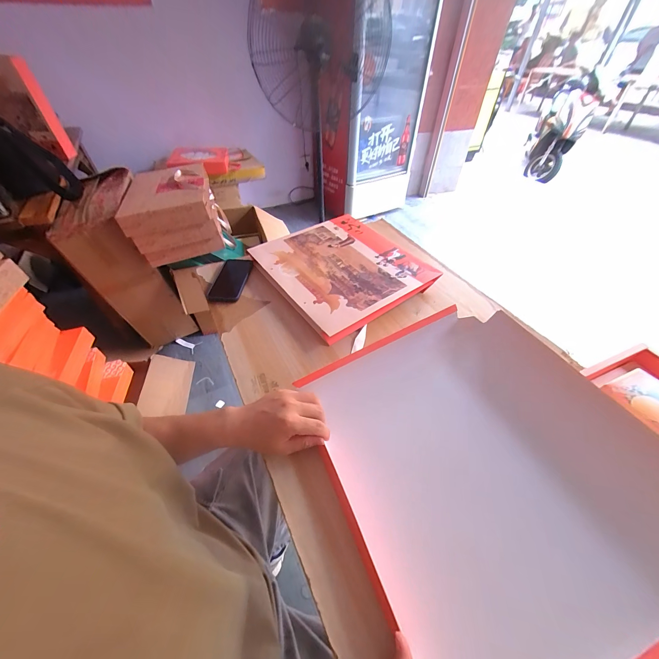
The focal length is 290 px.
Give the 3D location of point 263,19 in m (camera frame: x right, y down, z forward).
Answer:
(-0.287, -1.339, 1.244)

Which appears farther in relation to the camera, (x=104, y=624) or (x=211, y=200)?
(x=211, y=200)

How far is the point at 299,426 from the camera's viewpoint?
0.402m

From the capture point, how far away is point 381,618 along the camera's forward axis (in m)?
0.320

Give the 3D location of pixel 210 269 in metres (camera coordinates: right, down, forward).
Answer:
(-0.313, -0.158, 0.759)

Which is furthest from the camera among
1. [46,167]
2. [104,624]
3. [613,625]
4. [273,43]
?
[273,43]

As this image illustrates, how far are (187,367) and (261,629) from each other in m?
1.267

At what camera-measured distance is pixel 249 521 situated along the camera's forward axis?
0.560 m

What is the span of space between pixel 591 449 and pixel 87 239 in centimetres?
144.6

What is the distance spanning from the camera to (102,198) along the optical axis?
1.121 meters

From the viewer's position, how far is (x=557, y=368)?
0.430m

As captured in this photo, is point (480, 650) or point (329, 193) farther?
point (329, 193)

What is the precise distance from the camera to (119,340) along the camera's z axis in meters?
1.362

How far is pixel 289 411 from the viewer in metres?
0.410

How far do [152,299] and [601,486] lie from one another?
1528 mm

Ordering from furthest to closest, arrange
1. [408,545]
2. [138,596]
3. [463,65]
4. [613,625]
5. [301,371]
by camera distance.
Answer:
[463,65] → [301,371] → [408,545] → [613,625] → [138,596]

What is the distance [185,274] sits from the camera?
50.17 inches

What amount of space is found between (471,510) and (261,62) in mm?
1860

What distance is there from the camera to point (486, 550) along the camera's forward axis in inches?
15.11

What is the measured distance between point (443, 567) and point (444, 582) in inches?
0.67

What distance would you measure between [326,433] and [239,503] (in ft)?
0.973

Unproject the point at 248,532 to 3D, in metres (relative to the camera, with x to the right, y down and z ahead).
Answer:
(-0.154, 0.385, 0.545)
